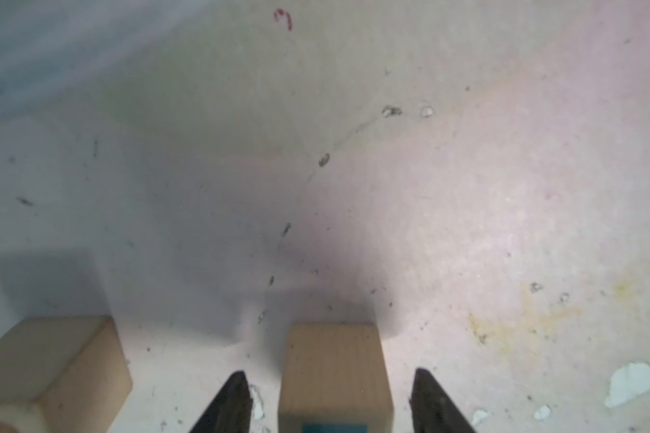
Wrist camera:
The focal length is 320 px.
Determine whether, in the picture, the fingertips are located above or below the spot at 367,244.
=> Below.
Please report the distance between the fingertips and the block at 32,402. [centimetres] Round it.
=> About 8 centimetres.
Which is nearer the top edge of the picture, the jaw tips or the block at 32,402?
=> The jaw tips.
